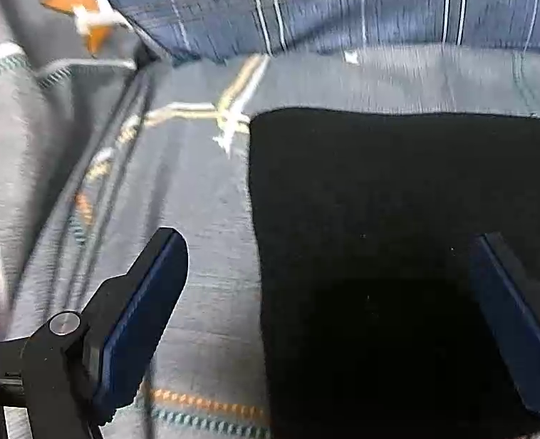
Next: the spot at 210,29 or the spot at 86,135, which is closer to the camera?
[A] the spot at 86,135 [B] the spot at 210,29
A
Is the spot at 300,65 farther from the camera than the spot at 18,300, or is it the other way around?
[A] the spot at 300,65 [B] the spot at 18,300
A
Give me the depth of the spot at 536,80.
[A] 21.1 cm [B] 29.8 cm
B
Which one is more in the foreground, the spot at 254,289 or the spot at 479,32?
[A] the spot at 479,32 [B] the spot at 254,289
B
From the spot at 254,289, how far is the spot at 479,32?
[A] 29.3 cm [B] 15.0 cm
A
